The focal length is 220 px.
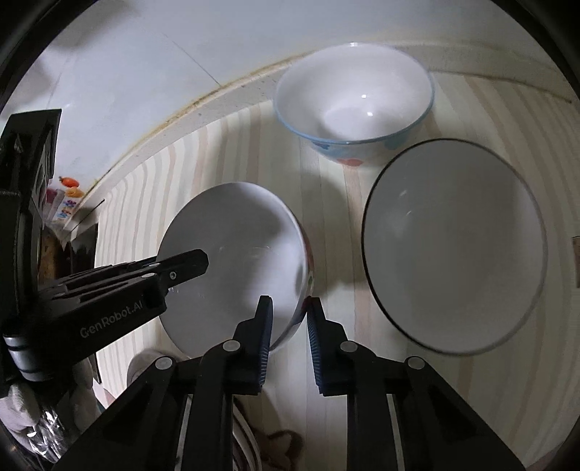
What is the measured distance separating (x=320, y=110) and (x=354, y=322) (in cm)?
17.9

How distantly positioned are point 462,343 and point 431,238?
0.079m

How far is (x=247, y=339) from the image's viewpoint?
0.081 meters

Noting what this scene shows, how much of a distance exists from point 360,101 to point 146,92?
23.4cm

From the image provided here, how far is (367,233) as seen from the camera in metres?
0.099

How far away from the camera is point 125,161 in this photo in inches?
10.94

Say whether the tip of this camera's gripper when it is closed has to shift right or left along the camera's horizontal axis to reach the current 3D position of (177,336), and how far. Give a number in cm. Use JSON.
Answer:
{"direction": "left", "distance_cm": 7.5}

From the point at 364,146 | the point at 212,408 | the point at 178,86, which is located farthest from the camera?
the point at 178,86

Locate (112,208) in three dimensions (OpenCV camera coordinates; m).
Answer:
(-0.352, -0.076, 0.336)

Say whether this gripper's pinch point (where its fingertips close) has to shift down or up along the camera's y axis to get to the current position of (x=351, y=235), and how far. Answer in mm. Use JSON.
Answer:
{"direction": "up", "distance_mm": 44}

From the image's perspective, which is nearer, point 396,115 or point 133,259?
point 396,115

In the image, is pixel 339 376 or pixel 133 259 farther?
pixel 133 259

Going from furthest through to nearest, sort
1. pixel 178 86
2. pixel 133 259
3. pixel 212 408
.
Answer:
pixel 133 259 → pixel 178 86 → pixel 212 408

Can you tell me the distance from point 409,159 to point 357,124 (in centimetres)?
8.9

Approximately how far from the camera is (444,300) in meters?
0.124

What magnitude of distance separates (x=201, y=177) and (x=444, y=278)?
253mm

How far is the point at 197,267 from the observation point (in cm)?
13.4

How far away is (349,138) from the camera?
170 millimetres

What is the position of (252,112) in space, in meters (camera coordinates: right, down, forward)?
(-0.043, -0.152, 0.219)

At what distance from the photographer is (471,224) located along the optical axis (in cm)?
12.3

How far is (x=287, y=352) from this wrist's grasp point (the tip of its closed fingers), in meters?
0.056

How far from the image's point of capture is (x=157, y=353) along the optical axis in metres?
0.210

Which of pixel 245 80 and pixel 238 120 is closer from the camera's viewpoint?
pixel 245 80

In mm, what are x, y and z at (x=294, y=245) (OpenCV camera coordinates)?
(3, -1, 152)

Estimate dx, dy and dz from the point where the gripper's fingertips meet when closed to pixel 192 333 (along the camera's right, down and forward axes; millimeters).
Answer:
(-67, 22, 3)

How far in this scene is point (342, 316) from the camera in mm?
150

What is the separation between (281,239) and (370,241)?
0.229ft
